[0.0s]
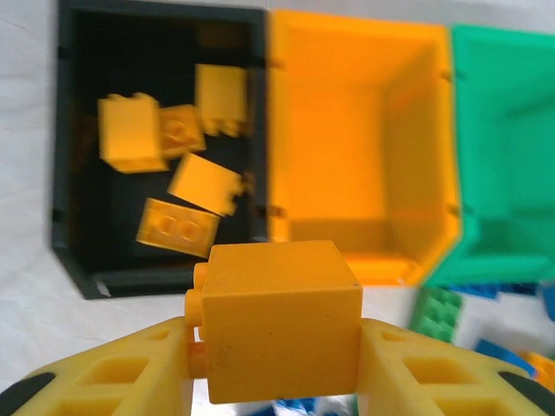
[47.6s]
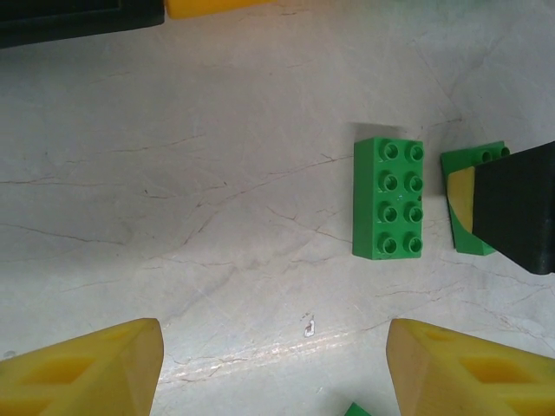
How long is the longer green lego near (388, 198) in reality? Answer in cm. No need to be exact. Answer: Approx. 6 cm
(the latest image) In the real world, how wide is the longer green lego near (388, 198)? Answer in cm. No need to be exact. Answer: Approx. 4 cm
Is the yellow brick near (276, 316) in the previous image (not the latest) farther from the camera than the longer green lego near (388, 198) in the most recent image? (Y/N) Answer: N
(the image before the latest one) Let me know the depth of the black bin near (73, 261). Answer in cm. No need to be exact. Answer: Approx. 19 cm
